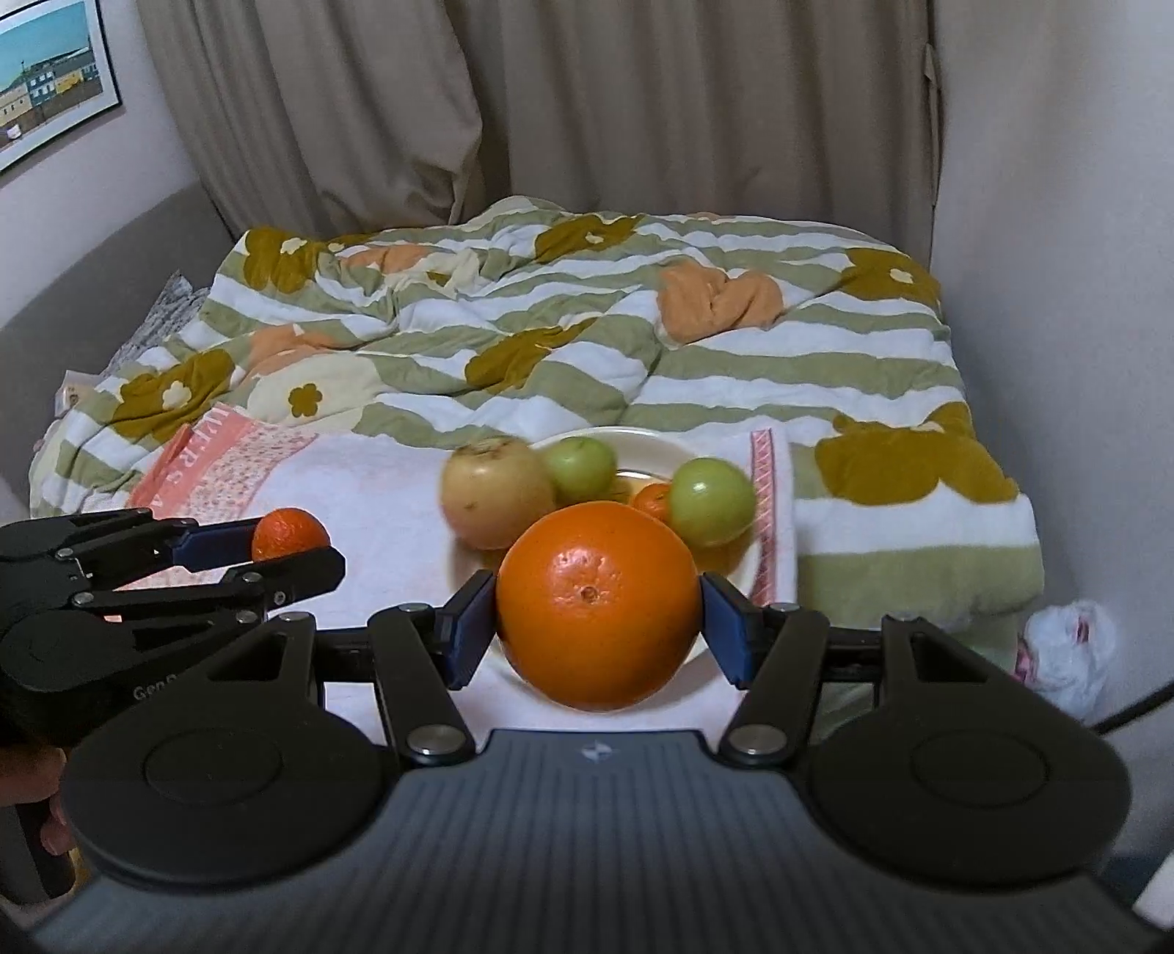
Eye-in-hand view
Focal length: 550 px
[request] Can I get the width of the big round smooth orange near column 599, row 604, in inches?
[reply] roughly 1.9 in
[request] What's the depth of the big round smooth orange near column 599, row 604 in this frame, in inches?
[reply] roughly 4.6 in
